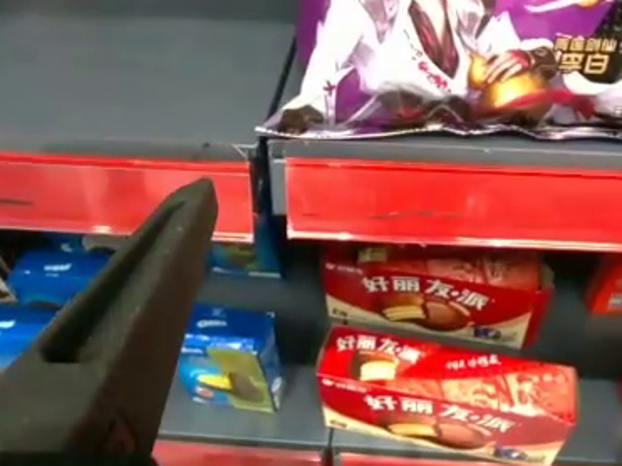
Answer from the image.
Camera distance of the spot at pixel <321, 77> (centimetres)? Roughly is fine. 22 centimetres
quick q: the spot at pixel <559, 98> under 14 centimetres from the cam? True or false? false
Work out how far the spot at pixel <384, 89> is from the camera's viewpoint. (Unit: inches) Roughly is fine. 9 inches
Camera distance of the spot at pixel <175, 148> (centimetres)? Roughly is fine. 26 centimetres
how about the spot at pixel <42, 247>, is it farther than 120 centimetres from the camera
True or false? false
